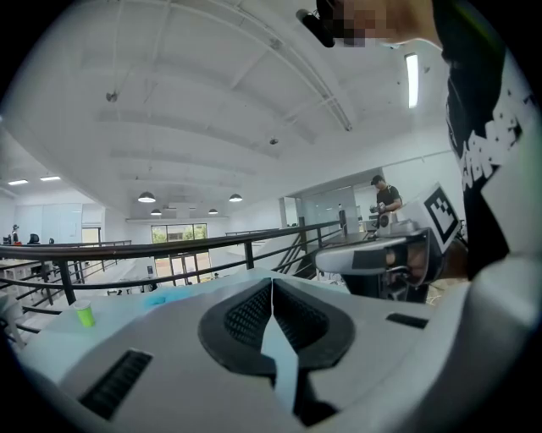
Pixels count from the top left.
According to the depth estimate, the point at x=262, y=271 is 0.93 m from the camera.
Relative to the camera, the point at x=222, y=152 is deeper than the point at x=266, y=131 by 0.71 m.
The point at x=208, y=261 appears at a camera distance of 8.47 m.
